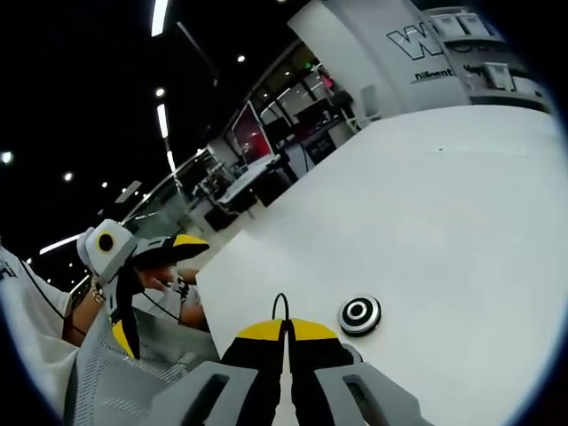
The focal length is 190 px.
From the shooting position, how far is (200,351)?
0.23 meters

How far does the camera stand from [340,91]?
1.94 metres

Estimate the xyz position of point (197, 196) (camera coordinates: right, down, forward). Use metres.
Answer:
(-1.904, -0.631, 3.669)

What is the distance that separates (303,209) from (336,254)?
21.0 cm

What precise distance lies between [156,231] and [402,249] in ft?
17.74

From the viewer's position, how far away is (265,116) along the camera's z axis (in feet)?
12.42

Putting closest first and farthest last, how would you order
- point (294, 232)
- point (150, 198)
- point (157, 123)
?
point (294, 232) < point (157, 123) < point (150, 198)

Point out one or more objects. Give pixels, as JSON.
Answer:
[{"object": "ring", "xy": [280, 306]}]

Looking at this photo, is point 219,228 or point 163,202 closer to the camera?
point 219,228

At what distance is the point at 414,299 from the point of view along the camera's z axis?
0.14 meters

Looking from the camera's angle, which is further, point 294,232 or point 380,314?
point 294,232

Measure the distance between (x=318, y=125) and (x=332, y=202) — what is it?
2.26 meters

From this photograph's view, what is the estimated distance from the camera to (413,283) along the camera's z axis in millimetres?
159

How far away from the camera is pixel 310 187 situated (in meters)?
0.56

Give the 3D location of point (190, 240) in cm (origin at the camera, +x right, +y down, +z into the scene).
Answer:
(-11.3, 1.6, 20.0)

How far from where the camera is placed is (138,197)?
4035 millimetres

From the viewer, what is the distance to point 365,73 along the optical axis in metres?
1.52

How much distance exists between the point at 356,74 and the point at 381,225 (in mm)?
2389
